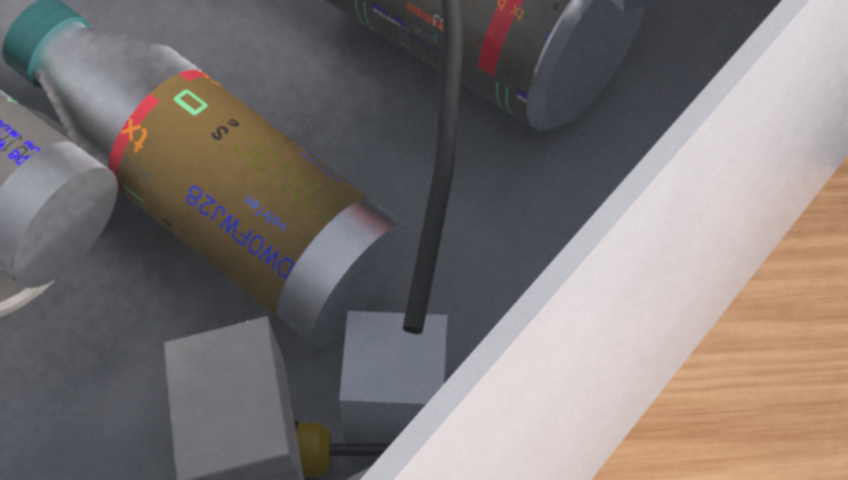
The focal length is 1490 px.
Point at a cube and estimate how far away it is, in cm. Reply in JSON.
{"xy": [388, 374], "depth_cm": 47.2}
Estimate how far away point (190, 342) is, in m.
0.471
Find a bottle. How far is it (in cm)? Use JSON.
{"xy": [212, 170], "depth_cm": 48.5}
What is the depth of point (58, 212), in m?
0.471
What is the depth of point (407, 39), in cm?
54.7
